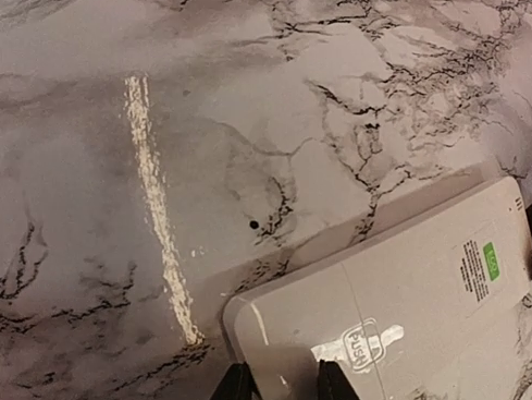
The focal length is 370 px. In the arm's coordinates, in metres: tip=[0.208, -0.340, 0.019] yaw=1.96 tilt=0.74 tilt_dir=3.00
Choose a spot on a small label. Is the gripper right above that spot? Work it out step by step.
Small label: at (490, 255)
Spot straight below the gripper: (284, 378)
Error right in the image ≈ 0.087 m
Error up in the image ≈ 0.030 m
Image right, in the arm's axes = (cos(yaw), sin(yaw)) = (cos(1.96), sin(1.96)) = (-0.379, 0.925)
Image up, in the arm's axes = (-sin(yaw), cos(yaw)) = (-0.925, -0.379)
Move = error right × image right + error up × image up = 0.087 × (-0.379, 0.925) + 0.030 × (-0.925, -0.379) = (-0.061, 0.069) m
Goal = tip + move = (0.208, -0.340) + (-0.061, 0.069) = (0.147, -0.271) m
Distance to move = √((-0.061)² + 0.069²) = 0.092 m
Lined up (within 0.02 m)? 0.092 ≥ 0.02, so no
